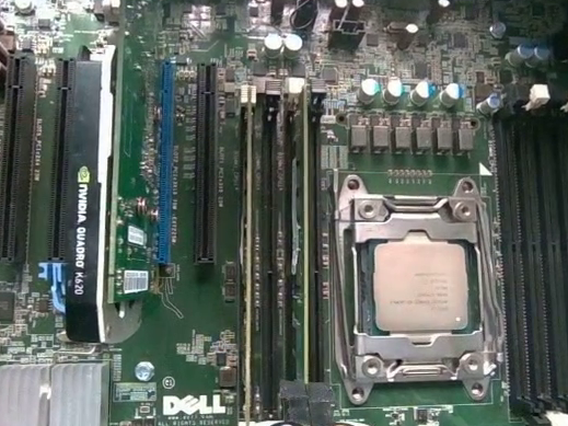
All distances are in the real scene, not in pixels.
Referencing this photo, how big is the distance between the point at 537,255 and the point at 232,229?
0.478 feet

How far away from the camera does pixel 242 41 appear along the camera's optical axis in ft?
0.69

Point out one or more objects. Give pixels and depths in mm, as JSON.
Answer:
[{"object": "CPU socket", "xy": [422, 284], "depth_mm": 194}, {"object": "finned heatsink", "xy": [45, 415], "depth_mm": 166}, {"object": "black graphics card", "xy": [84, 185], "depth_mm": 124}]

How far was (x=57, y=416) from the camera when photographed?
0.17 metres

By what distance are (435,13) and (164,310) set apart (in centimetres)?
19.1

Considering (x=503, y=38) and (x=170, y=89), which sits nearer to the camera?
(x=170, y=89)

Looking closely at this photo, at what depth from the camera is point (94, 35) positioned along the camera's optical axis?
20.3cm

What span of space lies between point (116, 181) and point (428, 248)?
13.7cm

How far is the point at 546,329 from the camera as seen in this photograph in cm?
20.2

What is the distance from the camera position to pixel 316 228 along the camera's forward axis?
0.20 metres

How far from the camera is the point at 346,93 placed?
8.33 inches

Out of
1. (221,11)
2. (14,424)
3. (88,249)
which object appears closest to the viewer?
(88,249)

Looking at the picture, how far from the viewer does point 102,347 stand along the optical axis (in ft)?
0.60

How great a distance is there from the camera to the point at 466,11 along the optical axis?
225 mm

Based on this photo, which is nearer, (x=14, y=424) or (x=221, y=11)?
(x=14, y=424)

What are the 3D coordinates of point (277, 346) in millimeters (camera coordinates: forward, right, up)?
(187, -3, -58)

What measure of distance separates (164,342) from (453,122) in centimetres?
17.0

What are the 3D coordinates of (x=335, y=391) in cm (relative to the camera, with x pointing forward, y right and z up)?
(18.9, 2.3, -8.0)
